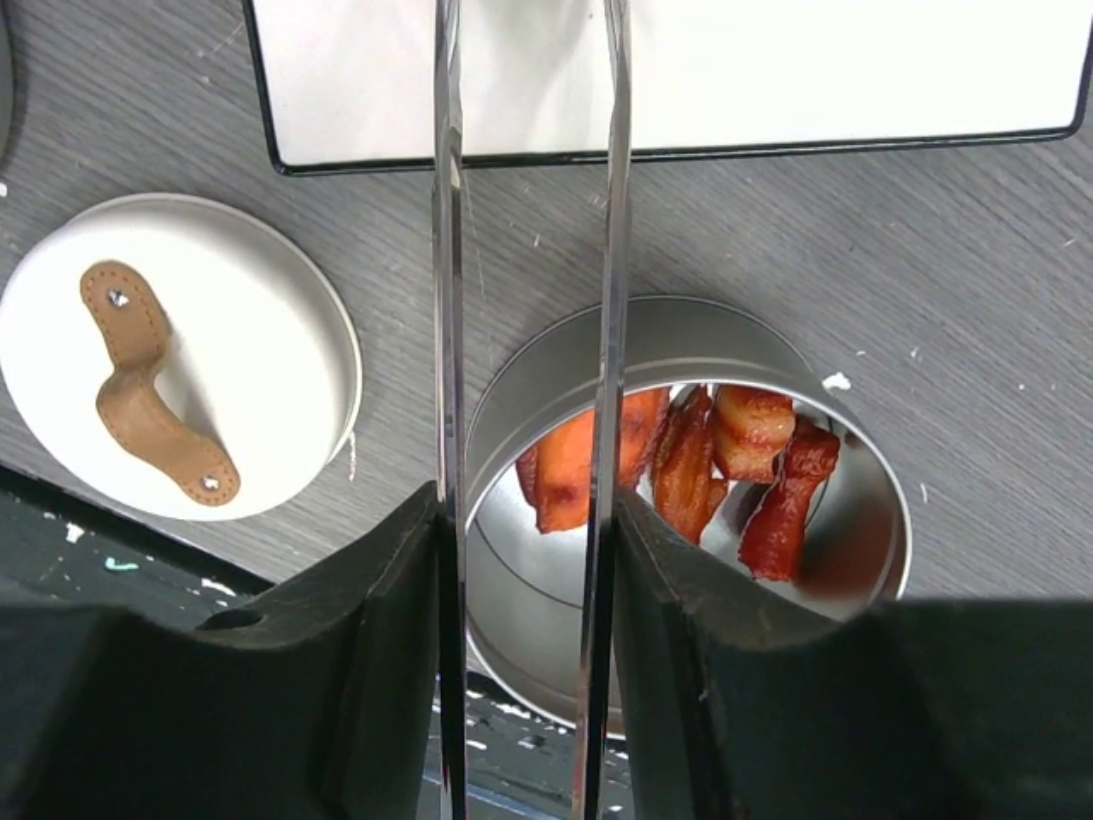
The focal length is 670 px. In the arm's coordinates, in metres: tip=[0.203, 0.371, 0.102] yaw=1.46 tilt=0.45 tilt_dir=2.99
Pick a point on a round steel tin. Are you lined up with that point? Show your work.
Round steel tin: pixel (511, 615)
Spot straight below the gripper: (527, 442)
Error right in the image ≈ -0.007 m
Error up in the image ≈ -0.092 m
Image right, in the arm's axes = (cos(yaw), sin(yaw)) = (cos(1.46), sin(1.46)) = (0.111, 0.994)
Image up, in the arm's axes = (-sin(yaw), cos(yaw)) = (-0.994, 0.111)
Move = error right × image right + error up × image up = -0.007 × (0.111, 0.994) + (-0.092) × (-0.994, 0.111) = (0.091, -0.017) m
Target = tip + move = (0.203, 0.371) + (0.091, -0.017) = (0.294, 0.354) m
Distance to move = √(0.091² + (-0.017)²) = 0.093 m
Lined up (within 0.02 m)? 0.093 ≥ 0.02, so no
